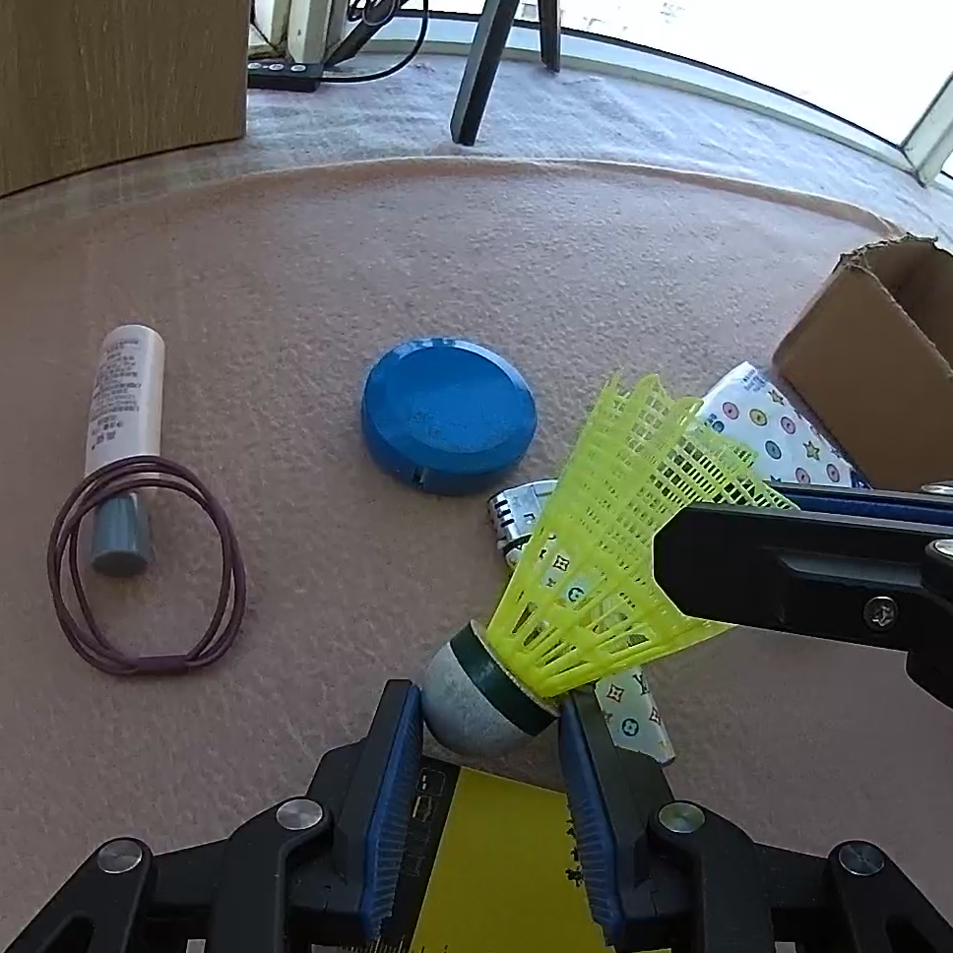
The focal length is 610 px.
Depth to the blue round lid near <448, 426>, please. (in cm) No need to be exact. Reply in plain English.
The distance from the camera to the blue round lid near <448, 426> is 16 centimetres.
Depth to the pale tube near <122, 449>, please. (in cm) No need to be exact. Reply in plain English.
The distance from the camera to the pale tube near <122, 449> is 13 centimetres.
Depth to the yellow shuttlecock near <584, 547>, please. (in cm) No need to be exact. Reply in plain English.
The distance from the camera to the yellow shuttlecock near <584, 547> is 11 centimetres.
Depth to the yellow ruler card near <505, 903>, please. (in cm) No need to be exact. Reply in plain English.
The distance from the camera to the yellow ruler card near <505, 903> is 12 centimetres.
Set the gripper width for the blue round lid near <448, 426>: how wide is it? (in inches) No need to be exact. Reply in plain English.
The blue round lid near <448, 426> is roughly 2 inches across.
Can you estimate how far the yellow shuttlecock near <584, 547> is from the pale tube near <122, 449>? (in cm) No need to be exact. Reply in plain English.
The pale tube near <122, 449> and the yellow shuttlecock near <584, 547> are 11 centimetres apart.
